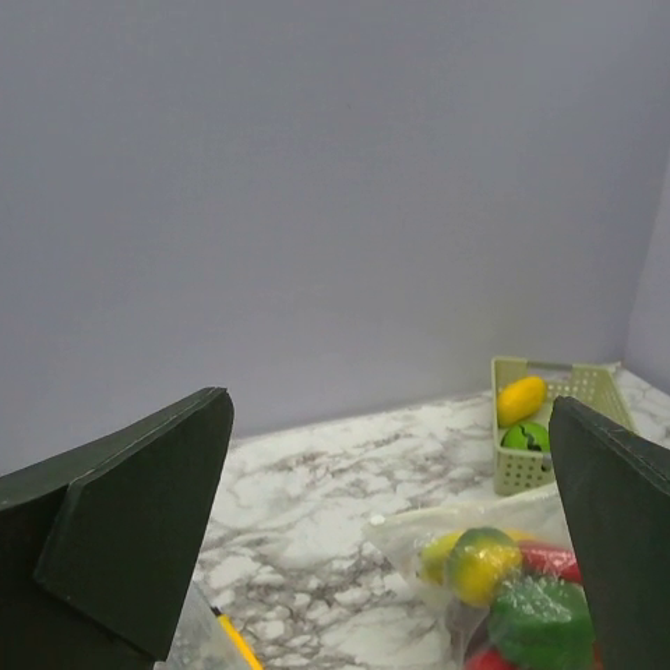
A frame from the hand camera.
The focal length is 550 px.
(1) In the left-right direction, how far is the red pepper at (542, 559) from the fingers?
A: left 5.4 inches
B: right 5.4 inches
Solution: B
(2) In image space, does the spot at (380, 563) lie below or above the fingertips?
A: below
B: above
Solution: A
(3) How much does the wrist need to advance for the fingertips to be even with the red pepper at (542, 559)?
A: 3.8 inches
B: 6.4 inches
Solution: A
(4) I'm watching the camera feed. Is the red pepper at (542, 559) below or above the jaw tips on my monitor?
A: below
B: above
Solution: A
